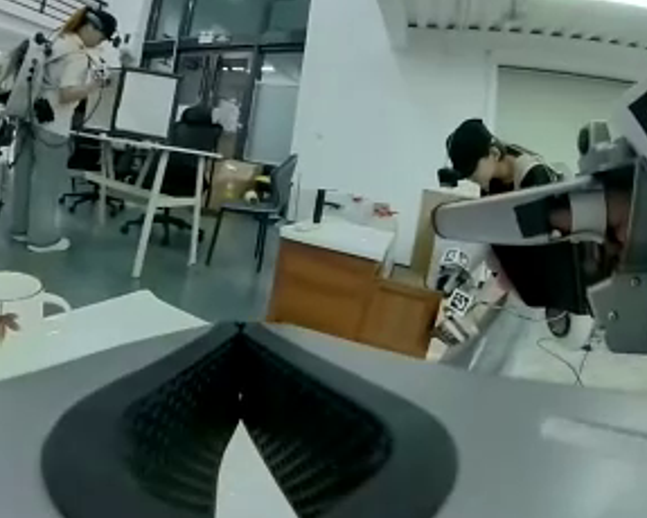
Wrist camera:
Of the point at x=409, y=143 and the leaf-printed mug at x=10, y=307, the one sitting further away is the point at x=409, y=143.
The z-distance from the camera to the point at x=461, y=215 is 0.7 ft.
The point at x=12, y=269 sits 4.0 ft from the camera.
